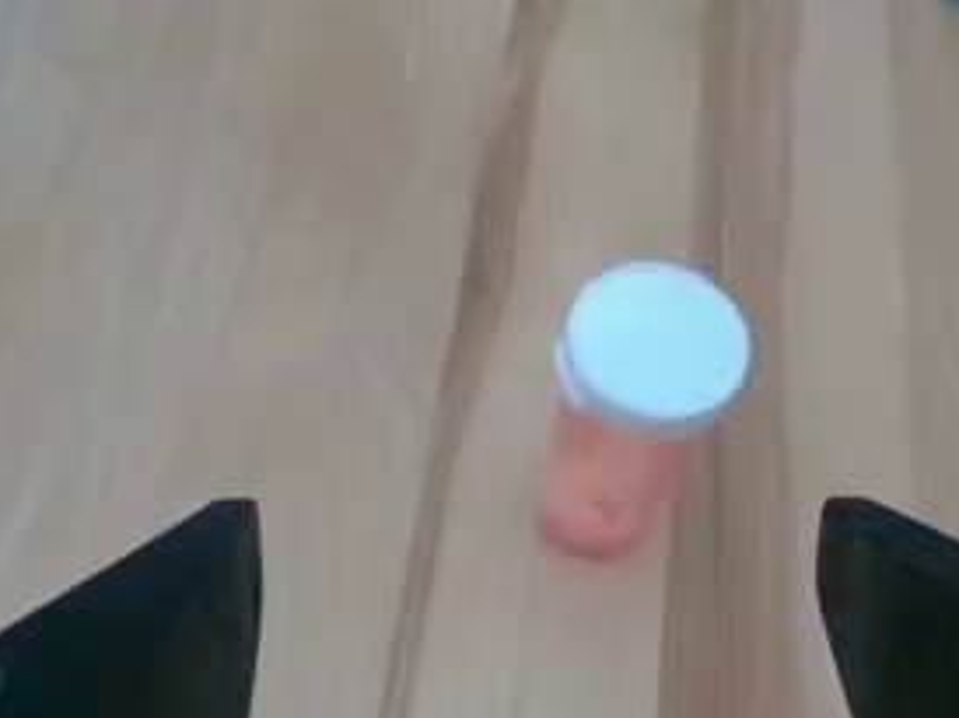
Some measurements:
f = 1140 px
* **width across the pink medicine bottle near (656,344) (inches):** 0.8
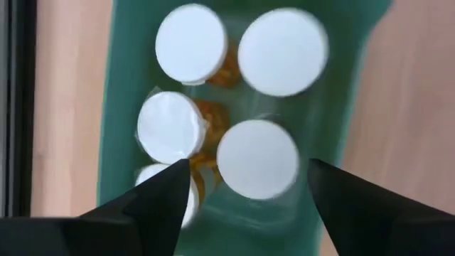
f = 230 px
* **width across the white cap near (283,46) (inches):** 1.8
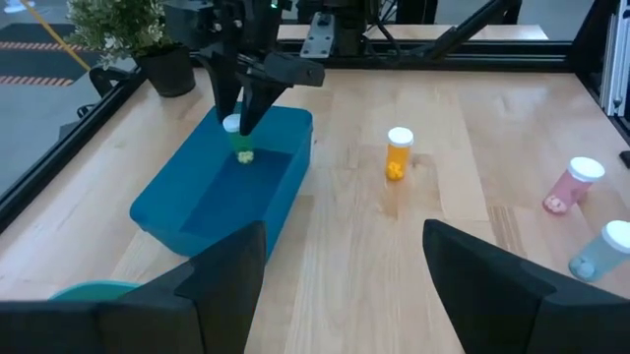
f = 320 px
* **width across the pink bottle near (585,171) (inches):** 1.1
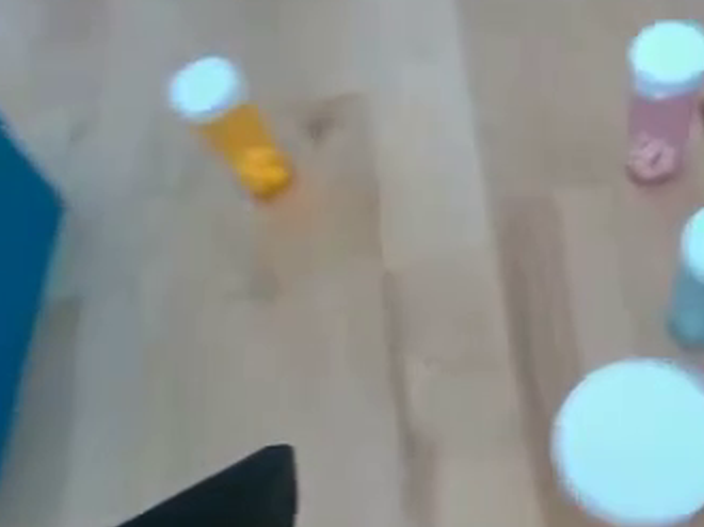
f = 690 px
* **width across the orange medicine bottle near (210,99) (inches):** 0.9
